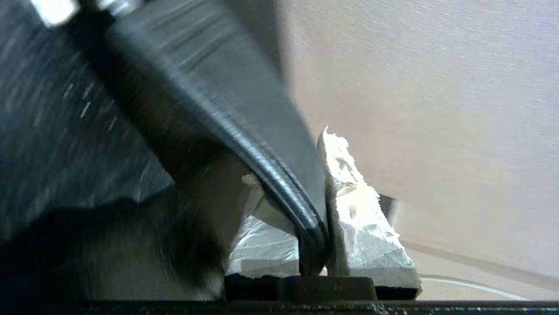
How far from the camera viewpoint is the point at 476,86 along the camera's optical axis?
222mm

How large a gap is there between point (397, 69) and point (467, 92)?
5.9 cm

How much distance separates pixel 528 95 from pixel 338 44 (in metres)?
0.151

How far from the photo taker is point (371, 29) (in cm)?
22.4

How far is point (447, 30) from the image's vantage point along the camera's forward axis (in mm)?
203

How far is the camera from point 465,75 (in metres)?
0.219

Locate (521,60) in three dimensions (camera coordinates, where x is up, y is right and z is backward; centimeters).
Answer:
(7.0, 17.1, -19.7)

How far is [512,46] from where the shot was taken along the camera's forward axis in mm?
193

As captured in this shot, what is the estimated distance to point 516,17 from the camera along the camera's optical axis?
181 millimetres

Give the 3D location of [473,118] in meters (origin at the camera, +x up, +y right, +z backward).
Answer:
(0.035, 0.168, -0.242)

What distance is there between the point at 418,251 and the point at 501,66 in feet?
1.049

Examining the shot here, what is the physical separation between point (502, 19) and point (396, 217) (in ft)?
0.888

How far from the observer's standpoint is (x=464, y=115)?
244 millimetres

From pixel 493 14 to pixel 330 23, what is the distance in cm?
11.3

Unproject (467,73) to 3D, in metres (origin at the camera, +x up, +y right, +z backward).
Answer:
(0.067, 0.147, -0.217)

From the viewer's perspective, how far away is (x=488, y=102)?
0.745 ft

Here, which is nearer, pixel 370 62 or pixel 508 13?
pixel 508 13

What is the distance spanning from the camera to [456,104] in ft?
0.786
